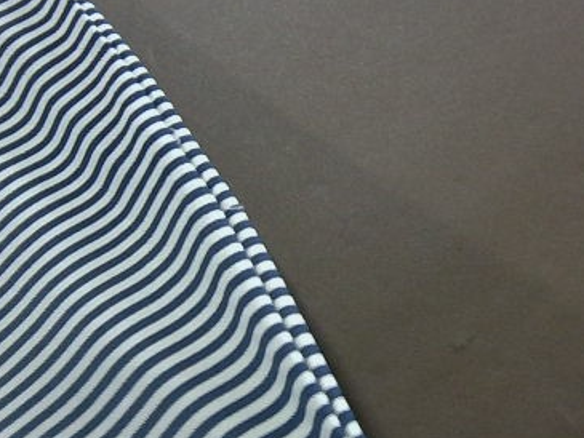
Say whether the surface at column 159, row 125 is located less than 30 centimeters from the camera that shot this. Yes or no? Yes.
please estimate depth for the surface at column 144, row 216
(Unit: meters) ~0.229 meters.
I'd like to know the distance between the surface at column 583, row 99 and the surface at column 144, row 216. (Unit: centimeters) ~14.1 centimeters.
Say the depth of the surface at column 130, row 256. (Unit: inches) ~9.0 inches.
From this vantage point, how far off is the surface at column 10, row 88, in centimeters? ~26.4 centimeters.
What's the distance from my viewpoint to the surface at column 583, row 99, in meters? ~0.226 meters.
